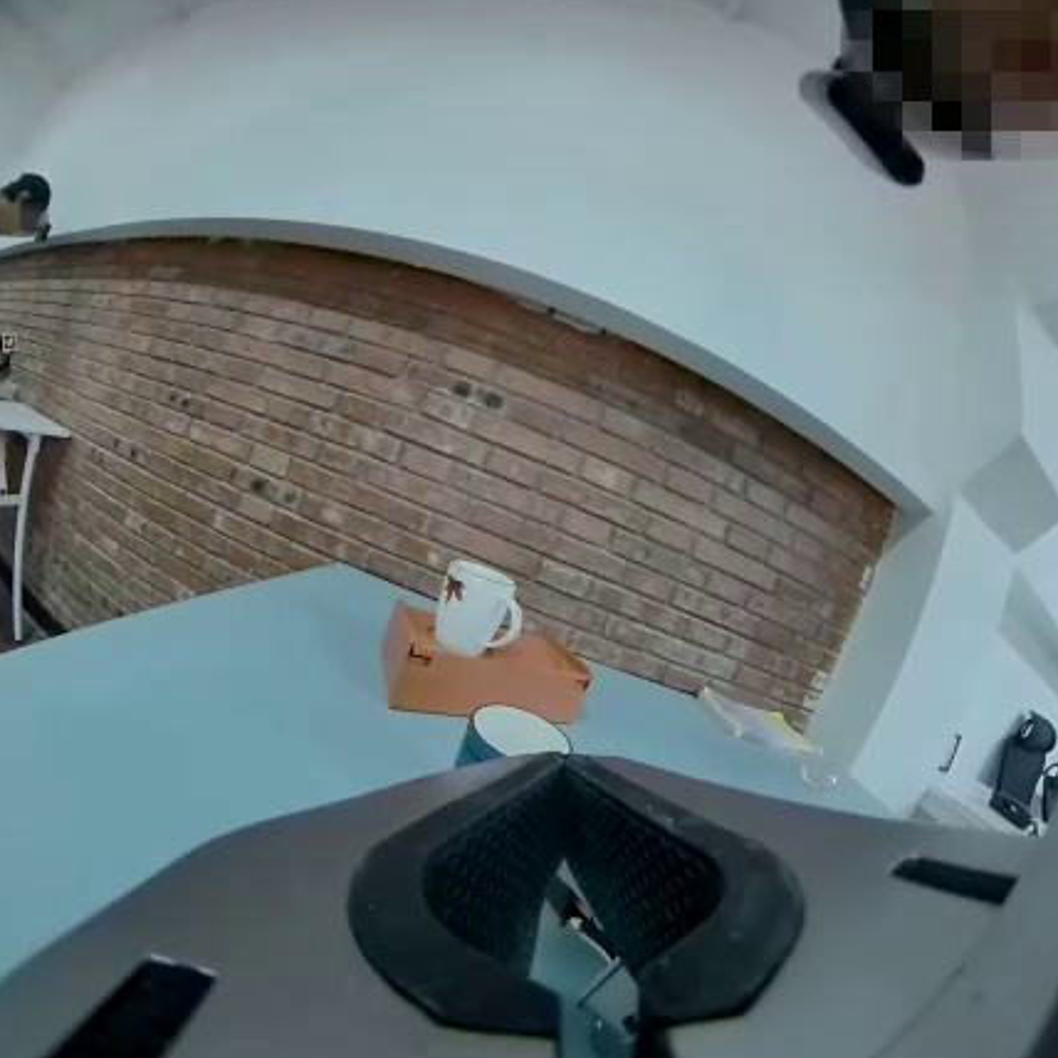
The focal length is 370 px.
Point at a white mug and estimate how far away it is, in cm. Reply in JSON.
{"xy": [478, 596], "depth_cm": 37.2}
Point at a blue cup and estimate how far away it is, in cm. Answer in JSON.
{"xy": [500, 727], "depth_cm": 25.9}
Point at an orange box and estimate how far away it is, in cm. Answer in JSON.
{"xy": [532, 676], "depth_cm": 41.8}
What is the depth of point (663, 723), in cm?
60.0
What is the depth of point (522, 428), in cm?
72.7
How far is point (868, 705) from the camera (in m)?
0.69
